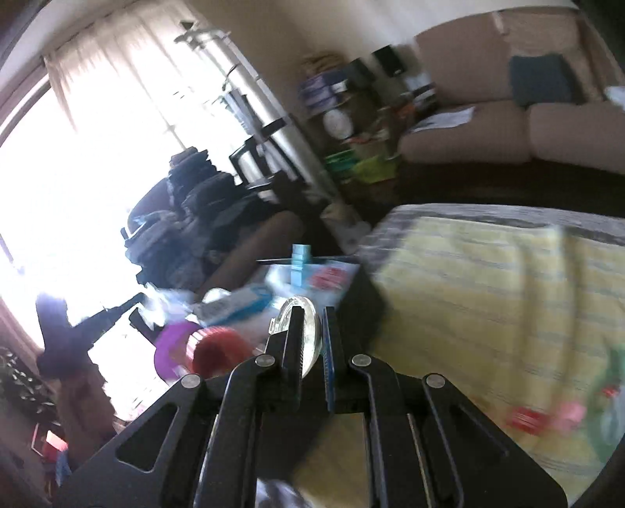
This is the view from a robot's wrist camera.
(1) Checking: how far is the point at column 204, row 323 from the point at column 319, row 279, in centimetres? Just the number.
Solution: 22.0
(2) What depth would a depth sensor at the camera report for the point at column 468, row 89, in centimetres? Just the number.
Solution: 89.3
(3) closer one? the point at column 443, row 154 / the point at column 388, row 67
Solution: point at column 443, row 154
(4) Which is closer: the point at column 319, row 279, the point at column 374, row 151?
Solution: point at column 319, row 279
